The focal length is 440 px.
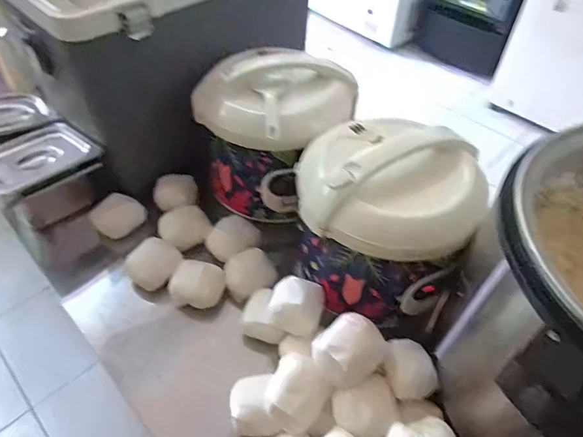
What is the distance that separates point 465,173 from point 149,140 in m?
0.52

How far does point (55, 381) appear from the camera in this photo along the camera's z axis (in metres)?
1.45

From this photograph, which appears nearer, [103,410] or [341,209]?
[341,209]

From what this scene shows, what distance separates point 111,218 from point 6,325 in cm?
107.1

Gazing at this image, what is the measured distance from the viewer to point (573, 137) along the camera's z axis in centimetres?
46.2

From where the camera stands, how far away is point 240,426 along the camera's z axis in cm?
55.6

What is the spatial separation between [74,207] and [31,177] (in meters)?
0.09

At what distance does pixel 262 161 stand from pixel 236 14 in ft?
0.89

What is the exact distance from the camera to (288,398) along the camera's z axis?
20.10 inches

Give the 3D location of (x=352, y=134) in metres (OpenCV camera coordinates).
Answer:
(0.086, -0.118, 0.619)

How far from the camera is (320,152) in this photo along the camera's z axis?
60.6cm

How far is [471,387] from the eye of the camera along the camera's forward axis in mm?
518

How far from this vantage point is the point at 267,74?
706mm

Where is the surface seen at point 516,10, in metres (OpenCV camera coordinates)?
(1.136, -1.056, 2.249)

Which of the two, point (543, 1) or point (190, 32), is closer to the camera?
point (190, 32)

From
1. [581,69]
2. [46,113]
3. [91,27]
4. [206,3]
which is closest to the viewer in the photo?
[91,27]

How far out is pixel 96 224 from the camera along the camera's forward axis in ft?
2.67

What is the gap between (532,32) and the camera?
2182 mm

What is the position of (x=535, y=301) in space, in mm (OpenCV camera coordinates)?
(201, 68, 368)

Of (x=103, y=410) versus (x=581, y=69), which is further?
(x=581, y=69)

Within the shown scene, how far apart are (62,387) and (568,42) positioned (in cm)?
254.2

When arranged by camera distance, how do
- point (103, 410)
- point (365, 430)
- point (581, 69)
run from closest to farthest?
1. point (365, 430)
2. point (103, 410)
3. point (581, 69)

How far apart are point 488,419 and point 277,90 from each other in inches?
20.48
